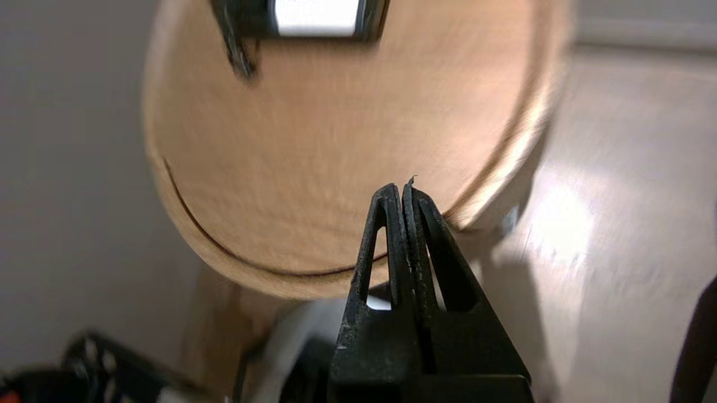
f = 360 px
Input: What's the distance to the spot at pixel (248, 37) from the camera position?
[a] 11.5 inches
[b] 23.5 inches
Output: a
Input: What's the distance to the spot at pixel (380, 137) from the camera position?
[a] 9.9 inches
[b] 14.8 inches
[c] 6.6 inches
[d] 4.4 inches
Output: a
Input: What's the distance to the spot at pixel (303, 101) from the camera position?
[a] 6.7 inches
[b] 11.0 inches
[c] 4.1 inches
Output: b
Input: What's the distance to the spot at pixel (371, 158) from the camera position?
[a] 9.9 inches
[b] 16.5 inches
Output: a
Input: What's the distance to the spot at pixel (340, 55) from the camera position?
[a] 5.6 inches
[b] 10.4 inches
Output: b
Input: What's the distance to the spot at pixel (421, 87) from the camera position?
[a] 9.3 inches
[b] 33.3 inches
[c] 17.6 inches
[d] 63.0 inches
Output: a
